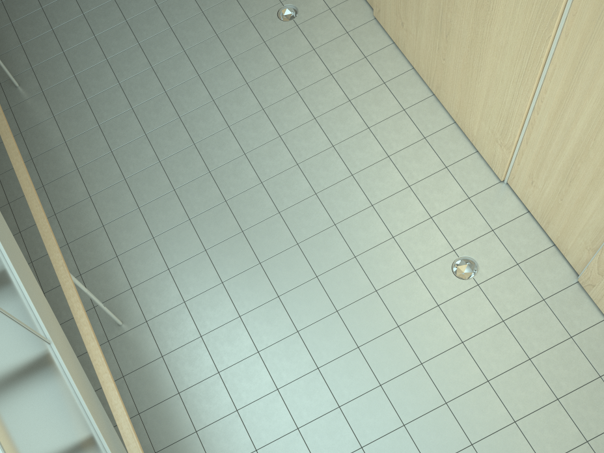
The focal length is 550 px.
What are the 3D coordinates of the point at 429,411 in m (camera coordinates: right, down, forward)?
(0.86, 1.20, 3.54)

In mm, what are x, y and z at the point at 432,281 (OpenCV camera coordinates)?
(944, 387, 4065)

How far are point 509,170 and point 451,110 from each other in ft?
2.45

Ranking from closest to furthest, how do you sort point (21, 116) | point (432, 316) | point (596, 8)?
point (596, 8) → point (432, 316) → point (21, 116)

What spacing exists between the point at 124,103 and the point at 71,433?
3532mm

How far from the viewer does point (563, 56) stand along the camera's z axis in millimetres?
3428

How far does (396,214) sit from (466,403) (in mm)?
1551

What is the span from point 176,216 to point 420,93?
7.24ft

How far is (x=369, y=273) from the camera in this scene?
416 cm

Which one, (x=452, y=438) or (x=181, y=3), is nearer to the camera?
(x=452, y=438)

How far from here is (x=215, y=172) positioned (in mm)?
4829

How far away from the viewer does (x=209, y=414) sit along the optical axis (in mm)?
3706

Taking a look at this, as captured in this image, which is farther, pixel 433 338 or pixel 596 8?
pixel 433 338

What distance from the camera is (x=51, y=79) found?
18.4 ft

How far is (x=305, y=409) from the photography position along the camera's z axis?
12.0 feet

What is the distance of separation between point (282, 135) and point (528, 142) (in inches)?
75.7

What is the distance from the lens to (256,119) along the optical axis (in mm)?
5068

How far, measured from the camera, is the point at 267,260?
4.32 metres

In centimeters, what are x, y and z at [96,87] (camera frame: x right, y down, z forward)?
(-183, -117, 549)

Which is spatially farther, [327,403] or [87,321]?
[327,403]

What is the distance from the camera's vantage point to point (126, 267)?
444 centimetres

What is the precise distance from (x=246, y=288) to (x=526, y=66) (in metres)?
2.28

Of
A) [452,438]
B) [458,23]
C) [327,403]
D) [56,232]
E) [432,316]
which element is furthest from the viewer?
[56,232]
